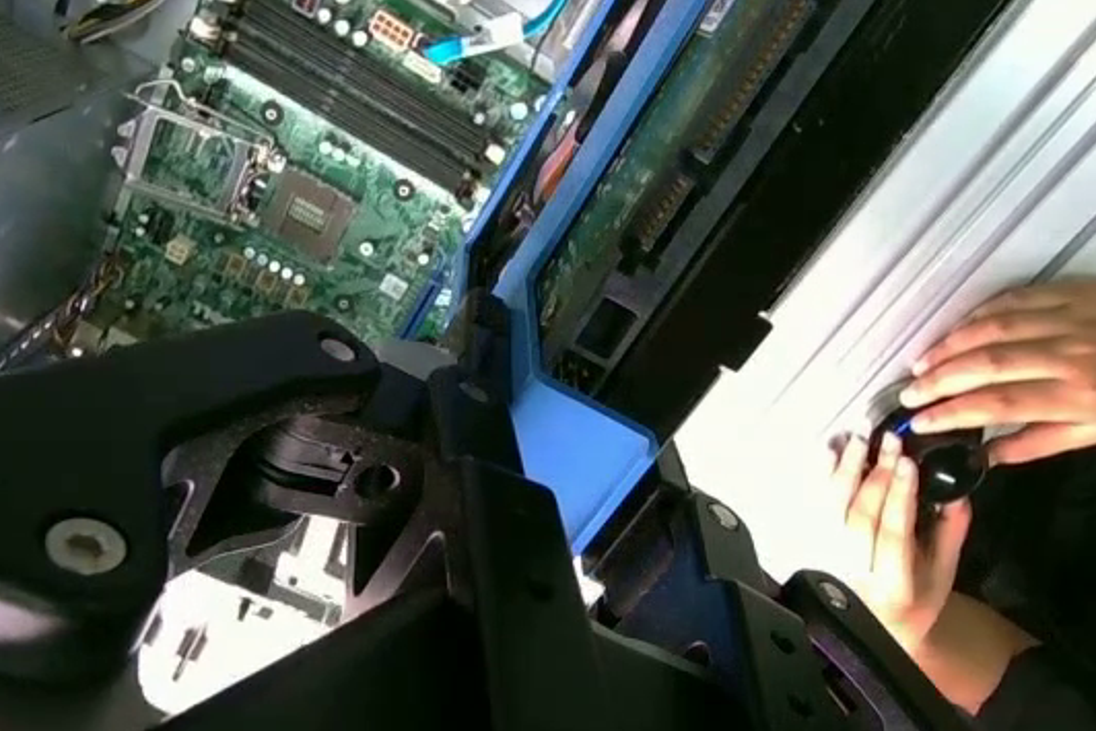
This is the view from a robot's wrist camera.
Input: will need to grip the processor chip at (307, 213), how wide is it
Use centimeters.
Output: The width of the processor chip at (307, 213) is 4.0 centimeters.
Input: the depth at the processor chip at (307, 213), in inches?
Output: From the viewpoint of this photo, the processor chip at (307, 213) is 17.0 inches away.
